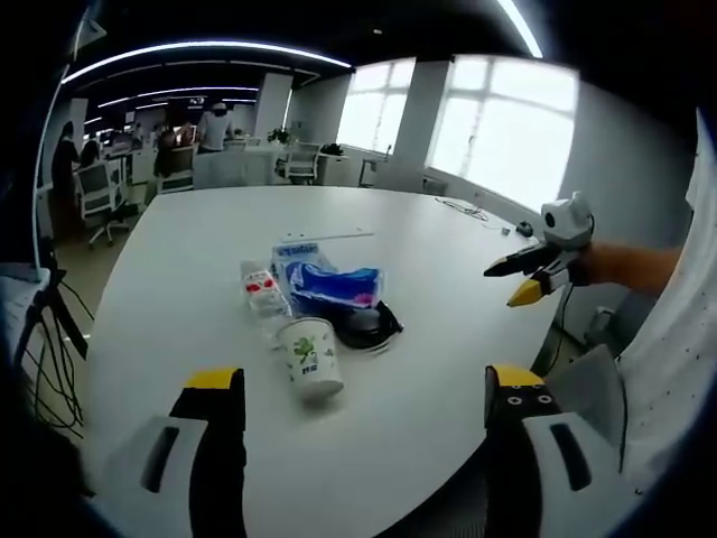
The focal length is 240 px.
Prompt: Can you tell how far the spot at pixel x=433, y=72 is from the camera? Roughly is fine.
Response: 2.35 m

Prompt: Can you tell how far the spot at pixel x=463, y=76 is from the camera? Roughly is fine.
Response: 2.10 m

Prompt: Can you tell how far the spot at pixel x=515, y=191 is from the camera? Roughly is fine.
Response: 2.05 m

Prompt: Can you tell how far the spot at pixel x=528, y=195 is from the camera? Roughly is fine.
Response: 1.95 m

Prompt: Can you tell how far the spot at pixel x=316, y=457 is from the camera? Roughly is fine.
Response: 0.18 m

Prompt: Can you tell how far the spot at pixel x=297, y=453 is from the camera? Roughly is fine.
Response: 0.18 m

